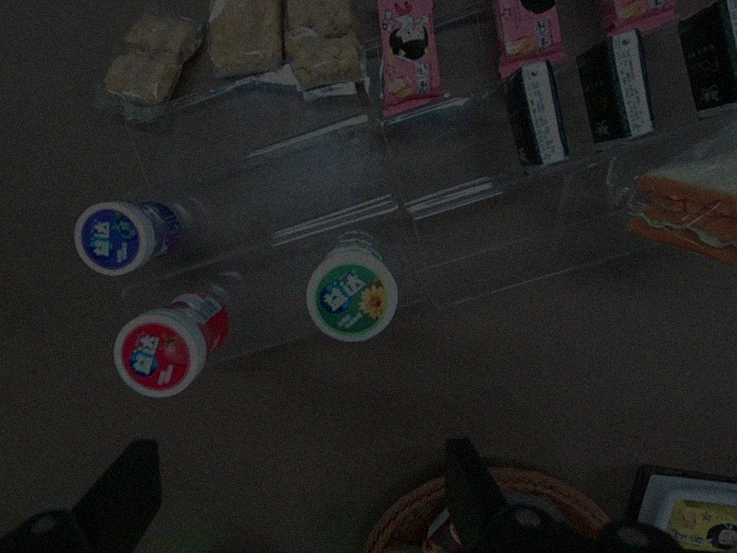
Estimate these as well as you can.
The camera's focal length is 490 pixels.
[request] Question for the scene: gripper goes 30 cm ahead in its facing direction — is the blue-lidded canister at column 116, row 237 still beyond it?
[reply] No
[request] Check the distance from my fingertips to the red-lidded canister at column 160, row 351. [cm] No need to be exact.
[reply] The separation between the fingertips and the red-lidded canister at column 160, row 351 measures 18 cm.
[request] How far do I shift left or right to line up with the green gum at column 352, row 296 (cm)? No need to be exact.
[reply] The left/right displacement of the green gum at column 352, row 296 relative to the tool tip is 2 cm right.
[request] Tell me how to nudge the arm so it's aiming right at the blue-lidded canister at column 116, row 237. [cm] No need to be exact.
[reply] The end effector points straight at the blue-lidded canister at column 116, row 237 after shifting 15 cm left and 6 cm up.
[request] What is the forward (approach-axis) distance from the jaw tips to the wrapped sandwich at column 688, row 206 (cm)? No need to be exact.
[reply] The forward distance from the fingertips along the tool axis to the wrapped sandwich at column 688, row 206 is 17 cm.
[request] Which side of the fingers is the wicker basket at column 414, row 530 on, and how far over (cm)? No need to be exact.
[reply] The side-to-side move that centers the gripper on the wicker basket at column 414, row 530 is 9 cm right.
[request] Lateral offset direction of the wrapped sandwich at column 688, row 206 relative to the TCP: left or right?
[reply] With the gripper as reference, the wrapped sandwich at column 688, row 206 sits to the right.
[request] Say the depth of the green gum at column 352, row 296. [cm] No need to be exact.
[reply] By my estimate, the green gum at column 352, row 296 is 29 cm from the camera.
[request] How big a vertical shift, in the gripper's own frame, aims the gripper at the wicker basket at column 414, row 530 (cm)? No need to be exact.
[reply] Measured in the wrist cam image, the wicker basket at column 414, row 530's vertical distance from the end effector's aim line is 27 cm down.
